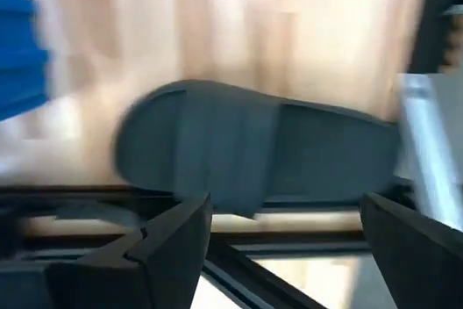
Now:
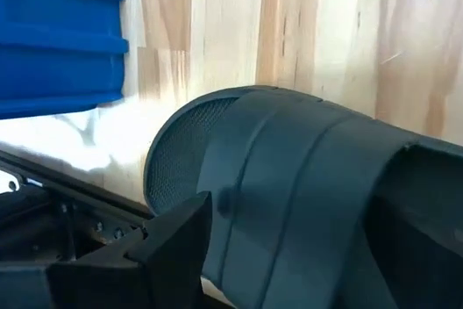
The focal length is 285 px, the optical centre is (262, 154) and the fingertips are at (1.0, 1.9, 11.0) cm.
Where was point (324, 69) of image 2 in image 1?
[222, 64]
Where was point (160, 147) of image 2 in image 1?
[127, 134]
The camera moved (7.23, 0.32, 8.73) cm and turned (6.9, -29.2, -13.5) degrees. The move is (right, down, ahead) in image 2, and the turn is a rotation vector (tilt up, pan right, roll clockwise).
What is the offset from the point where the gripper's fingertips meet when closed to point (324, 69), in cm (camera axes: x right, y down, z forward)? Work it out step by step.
Match in image 1: (222, 64)
Lens distortion: small
Corrected for the turn = (222, 64) rotated by (-6.9, 29.2, 13.5) degrees = (390, 106)
Shift in x = 390 - 324 = 66 px
Pixels from centre = 390 - 262 = 128 px
Depth = (focal length * move right - pixels from centre * move ahead) / shift = (285 * 7.23 - 128 * 8.73) / 66 = (2060.55 - 1117.44) / 66 = 943.11 / 66 = 14.3 cm
Right of the camera = (x - centre x) * depth / focal length = (324 - 262) * 14.3 / 285 = 3.1 cm
Down from the camera = (y - centre y) * depth / focal length = (69 - 154) * 14.3 / 285 = -4.3 cm
From the fingertips = (right, down, depth) - fingertips = (3.1, -4.3, 14.3) - (1.0, 1.9, 11.0) = (2.1, -6.2, 3.3) cm
Between the fingers? no
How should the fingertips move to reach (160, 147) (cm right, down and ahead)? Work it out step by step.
Match in image 1: (127, 134)
Lens distortion: small
Corrected for the turn = (127, 134) rotated by (-6.9, 29.2, 13.5) degrees = (284, 157)
Shift in x = 284 - 160 = 124 px
Pixels from centre = 284 - 262 = 22 px
Depth = (focal length * move right - pixels from centre * move ahead) / shift = (285 * 7.23 - 22 * 8.73) / 124 = (2060.55 - 192.06) / 124 = 1868.49 / 124 = 15.1 cm
Right of the camera = (x - centre x) * depth / focal length = (160 - 262) * 15.1 / 285 = -5.4 cm
Down from the camera = (y - centre y) * depth / focal length = (147 - 154) * 15.1 / 285 = -0.4 cm
From the fingertips = (right, down, depth) - fingertips = (-5.4, -0.4, 15.1) - (1.0, 1.9, 11.0) = (-6.4, -2.3, 4.1) cm
Between the fingers? no
